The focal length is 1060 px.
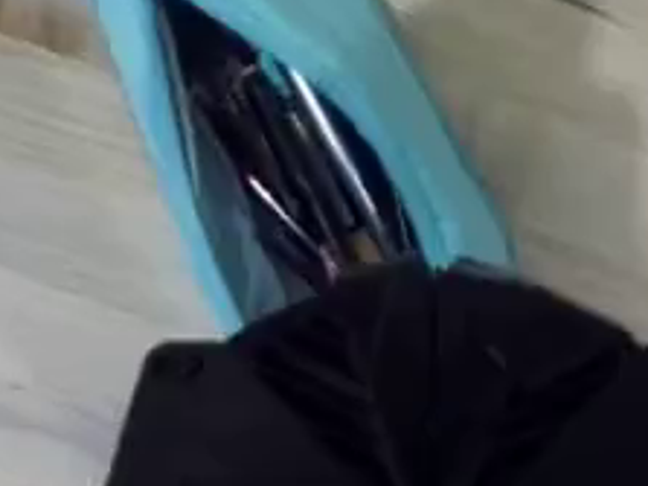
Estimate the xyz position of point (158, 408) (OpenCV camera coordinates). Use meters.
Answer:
(-0.024, 0.024, 0.161)

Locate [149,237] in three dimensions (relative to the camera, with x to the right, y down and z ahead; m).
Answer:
(-0.070, -0.003, 0.440)

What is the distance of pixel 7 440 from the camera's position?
1.528 ft

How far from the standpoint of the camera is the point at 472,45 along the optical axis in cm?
41.2

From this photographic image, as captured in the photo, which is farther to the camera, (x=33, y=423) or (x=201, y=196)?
(x=33, y=423)

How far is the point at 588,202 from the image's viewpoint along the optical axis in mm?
425

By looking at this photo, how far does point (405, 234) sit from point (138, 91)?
0.362 feet

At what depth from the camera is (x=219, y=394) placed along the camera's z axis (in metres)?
0.162

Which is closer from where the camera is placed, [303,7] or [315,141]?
[303,7]

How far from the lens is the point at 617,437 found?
151mm

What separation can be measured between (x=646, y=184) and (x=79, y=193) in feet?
0.750

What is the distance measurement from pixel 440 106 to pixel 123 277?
0.147 meters

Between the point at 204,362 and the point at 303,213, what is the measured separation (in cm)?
22.9

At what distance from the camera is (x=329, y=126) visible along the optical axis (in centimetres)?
38.3

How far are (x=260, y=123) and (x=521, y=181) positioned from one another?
111mm

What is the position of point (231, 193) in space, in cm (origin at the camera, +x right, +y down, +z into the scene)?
(-3.0, -1.7, 35.9)

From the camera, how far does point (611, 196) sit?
0.424 metres

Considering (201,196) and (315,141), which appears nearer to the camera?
(201,196)

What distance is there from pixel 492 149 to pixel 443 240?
0.097 meters

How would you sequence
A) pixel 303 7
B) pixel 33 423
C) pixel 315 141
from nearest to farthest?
pixel 303 7, pixel 315 141, pixel 33 423

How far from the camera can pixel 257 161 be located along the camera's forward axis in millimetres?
386

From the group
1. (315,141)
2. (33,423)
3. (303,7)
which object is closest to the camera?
(303,7)

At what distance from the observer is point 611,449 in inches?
5.88
